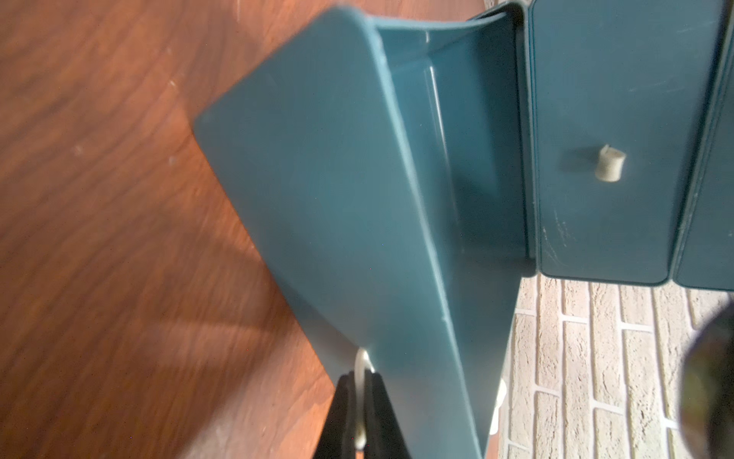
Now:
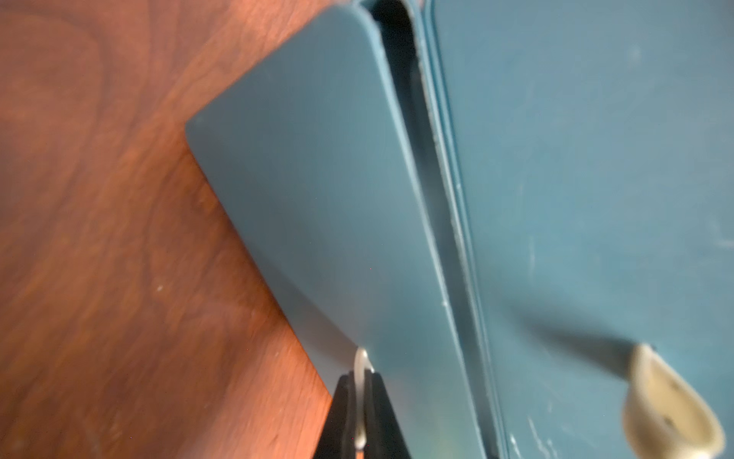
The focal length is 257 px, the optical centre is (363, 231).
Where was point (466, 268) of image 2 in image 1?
[538, 124]
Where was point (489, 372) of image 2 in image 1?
[542, 185]
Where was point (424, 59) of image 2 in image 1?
[535, 34]
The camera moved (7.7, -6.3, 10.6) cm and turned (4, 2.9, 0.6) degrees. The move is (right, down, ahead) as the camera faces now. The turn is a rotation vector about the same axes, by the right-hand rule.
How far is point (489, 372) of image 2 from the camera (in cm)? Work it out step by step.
In image 1: (542, 185)
Lens distortion: small, but non-square pixels can throw off triangulation
Estimated depth ≈ 8.6 cm
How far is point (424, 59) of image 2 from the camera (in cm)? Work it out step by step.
In image 1: (535, 34)
Lens distortion: small, but non-square pixels can throw off triangulation
Estimated depth ≈ 5.0 cm
